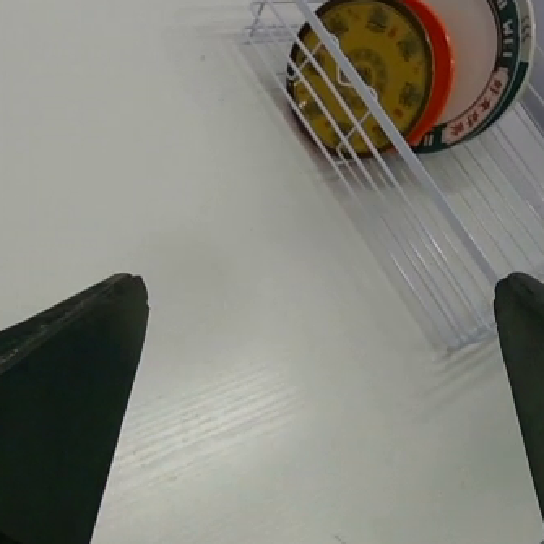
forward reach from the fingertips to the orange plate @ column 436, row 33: 38.5 cm
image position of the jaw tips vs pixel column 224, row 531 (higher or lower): higher
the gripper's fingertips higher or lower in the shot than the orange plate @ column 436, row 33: lower
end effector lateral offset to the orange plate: right 8.5 cm
